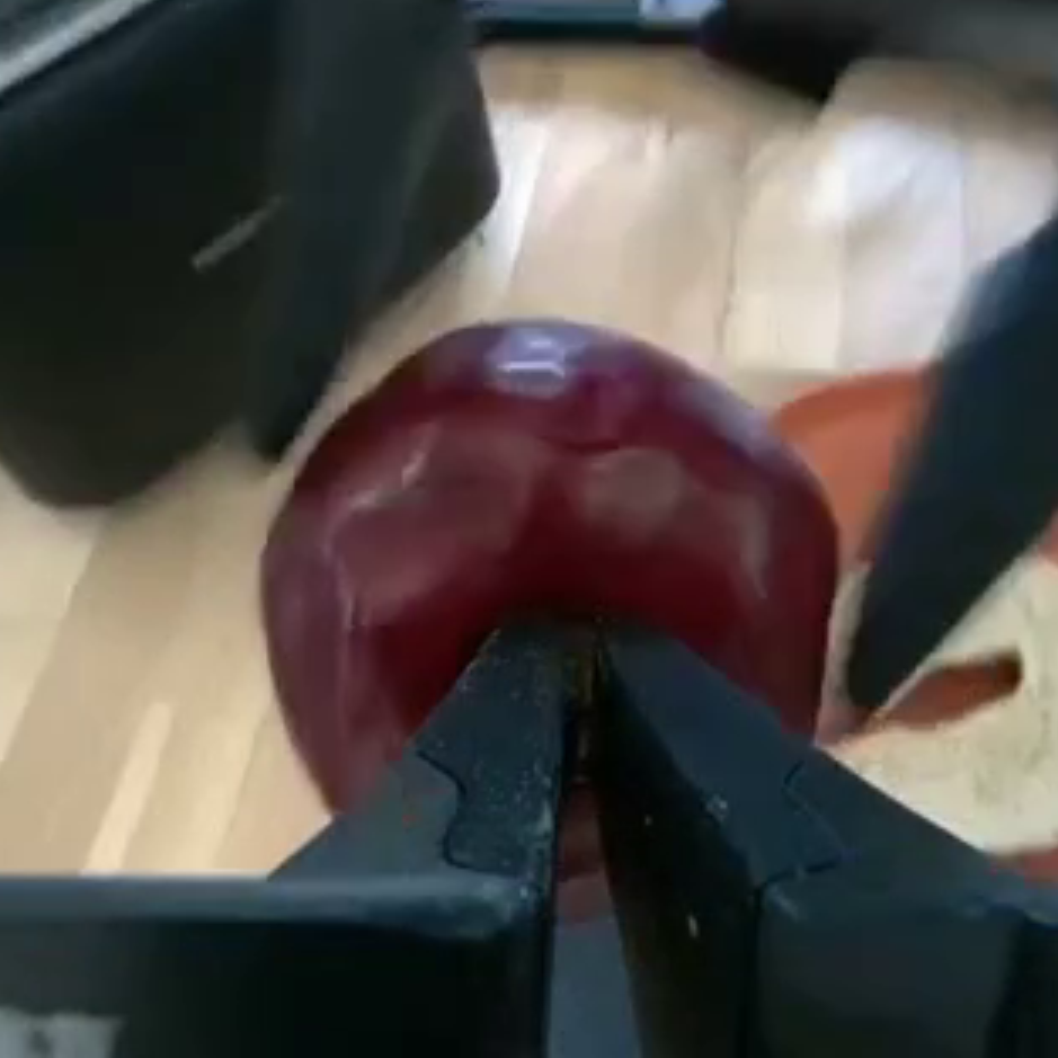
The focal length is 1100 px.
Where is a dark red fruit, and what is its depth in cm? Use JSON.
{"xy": [549, 478], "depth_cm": 10.9}
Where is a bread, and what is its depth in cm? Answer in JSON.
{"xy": [1008, 772], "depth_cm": 32.0}
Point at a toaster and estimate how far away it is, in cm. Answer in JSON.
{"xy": [1, 99], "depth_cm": 32.2}
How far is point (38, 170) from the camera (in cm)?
32.7
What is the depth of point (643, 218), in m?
0.490
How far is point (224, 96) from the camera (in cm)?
35.2
